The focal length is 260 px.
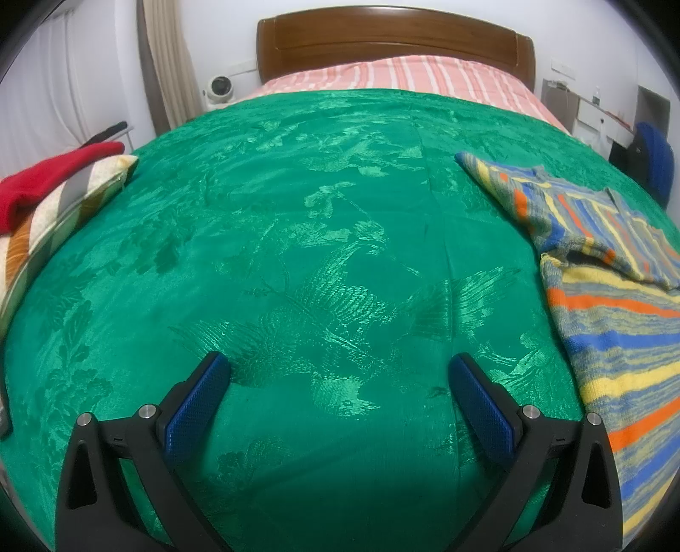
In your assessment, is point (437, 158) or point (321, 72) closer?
point (437, 158)

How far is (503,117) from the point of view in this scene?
0.51 metres

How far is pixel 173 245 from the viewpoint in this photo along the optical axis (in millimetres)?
152

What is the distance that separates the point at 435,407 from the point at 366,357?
0.03 meters

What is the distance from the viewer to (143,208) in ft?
0.67

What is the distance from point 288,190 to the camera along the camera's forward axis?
7.40 inches

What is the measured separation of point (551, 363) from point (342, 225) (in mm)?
137

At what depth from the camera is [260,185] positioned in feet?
0.65

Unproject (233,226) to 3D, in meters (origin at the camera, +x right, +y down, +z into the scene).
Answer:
(-0.068, -0.035, 0.159)

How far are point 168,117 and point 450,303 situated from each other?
2242 mm

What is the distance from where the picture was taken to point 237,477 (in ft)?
0.23

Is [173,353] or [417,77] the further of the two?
[417,77]

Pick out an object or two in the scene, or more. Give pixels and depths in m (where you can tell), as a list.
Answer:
- striped sweater (612, 322)
- green bedspread (323, 237): 0.146 m

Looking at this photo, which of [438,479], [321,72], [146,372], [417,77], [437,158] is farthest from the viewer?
[321,72]

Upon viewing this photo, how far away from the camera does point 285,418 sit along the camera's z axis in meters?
0.08

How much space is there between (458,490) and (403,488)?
2.0 centimetres

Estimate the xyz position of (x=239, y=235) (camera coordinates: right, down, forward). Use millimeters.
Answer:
(-59, -28, 152)

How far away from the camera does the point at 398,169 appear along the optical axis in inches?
8.27
